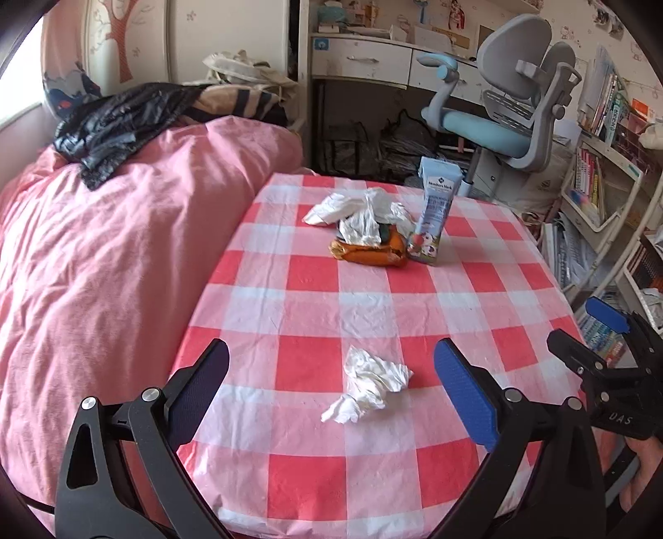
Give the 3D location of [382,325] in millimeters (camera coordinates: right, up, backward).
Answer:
(51, -55, -245)

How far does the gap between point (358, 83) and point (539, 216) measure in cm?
124.3

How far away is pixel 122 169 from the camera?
35.1 centimetres

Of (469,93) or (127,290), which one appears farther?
(469,93)

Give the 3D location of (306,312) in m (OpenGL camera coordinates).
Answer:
(-0.024, -0.042, -0.250)

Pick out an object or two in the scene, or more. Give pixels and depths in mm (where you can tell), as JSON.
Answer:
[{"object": "upright milk carton", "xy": [435, 218], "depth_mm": 260}, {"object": "black bag", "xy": [111, 129]}, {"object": "pink bed", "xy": [103, 249]}, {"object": "orange wrapper", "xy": [369, 253], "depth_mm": 292}, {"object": "tabletop", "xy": [364, 307], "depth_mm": 260}, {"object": "crumpled tissue", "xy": [371, 386], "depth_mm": 185}]

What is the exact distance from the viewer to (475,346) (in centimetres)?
22.7

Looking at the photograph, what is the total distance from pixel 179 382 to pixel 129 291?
0.197 metres

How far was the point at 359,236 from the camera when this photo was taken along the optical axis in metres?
0.317

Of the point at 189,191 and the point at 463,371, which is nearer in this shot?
the point at 463,371

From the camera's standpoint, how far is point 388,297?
27.1cm

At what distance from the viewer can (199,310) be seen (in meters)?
0.237

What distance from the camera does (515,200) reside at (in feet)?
2.595

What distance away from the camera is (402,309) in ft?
0.852

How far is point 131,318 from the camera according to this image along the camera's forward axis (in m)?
0.188

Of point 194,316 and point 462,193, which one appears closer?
point 194,316

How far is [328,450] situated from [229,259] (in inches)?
9.10

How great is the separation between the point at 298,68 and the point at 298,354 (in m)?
1.027
